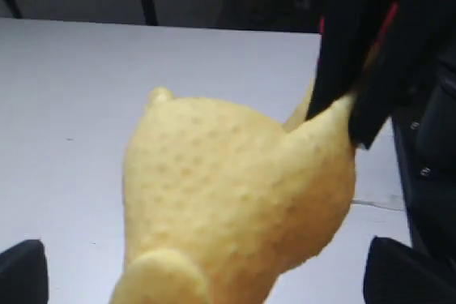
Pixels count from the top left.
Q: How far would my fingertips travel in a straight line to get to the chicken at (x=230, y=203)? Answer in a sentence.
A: The chicken at (x=230, y=203) is located 3.0 cm from the end effector's fingertips.
